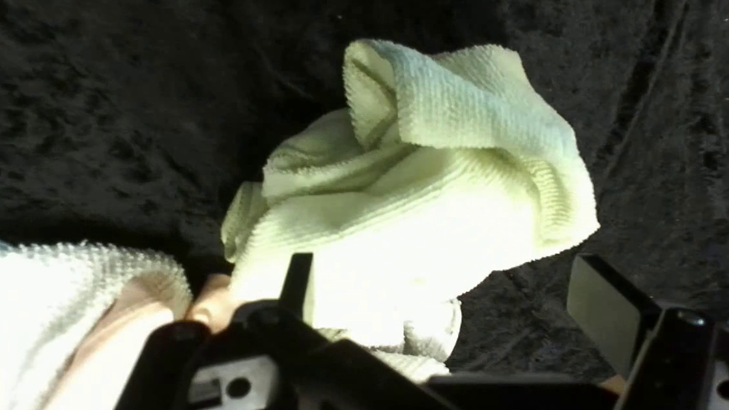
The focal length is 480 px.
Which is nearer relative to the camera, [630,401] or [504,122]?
[630,401]

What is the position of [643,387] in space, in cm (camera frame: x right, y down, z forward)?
(4.9, 3.2, 8.6)

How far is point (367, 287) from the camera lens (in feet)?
0.624

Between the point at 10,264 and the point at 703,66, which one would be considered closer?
the point at 10,264

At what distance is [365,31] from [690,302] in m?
0.449

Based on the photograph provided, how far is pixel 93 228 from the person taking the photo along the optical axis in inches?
9.73

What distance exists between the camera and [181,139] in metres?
0.230

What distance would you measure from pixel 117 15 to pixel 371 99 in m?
0.107

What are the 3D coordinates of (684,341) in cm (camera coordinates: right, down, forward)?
(6.9, 3.0, 10.5)

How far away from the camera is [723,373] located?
11.3 centimetres

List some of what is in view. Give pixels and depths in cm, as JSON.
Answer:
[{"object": "pale yellow cloth", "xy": [410, 221], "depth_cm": 17.7}]

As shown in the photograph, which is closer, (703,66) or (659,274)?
(703,66)

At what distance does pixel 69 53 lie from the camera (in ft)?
0.637

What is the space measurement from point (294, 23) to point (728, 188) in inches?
14.11

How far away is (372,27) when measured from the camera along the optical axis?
0.221 meters

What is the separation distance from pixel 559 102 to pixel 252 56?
0.175 metres

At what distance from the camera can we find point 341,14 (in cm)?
21.3

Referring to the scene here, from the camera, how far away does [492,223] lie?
0.183 meters
